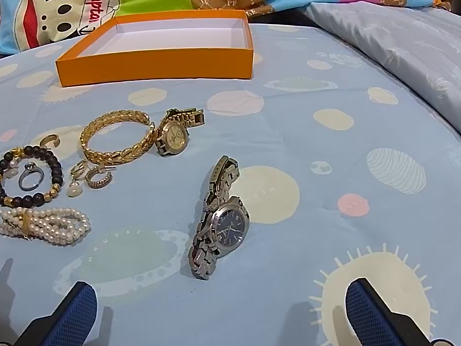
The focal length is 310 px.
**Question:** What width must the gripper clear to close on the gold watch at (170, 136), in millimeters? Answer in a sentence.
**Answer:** Width-wise, the gold watch at (170, 136) comes in at 23 mm.

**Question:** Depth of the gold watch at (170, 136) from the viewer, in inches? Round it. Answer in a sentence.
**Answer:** Seen from the camera, the gold watch at (170, 136) lies at a depth of 8 in.

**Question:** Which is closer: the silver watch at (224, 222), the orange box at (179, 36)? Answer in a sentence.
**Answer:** From the camera's viewpoint, the closer of the silver watch at (224, 222) and the orange box at (179, 36) is the silver watch.

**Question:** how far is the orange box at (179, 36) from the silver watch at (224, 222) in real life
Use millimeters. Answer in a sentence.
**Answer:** The distance of the silver watch at (224, 222) from the orange box at (179, 36) is about 352 mm.

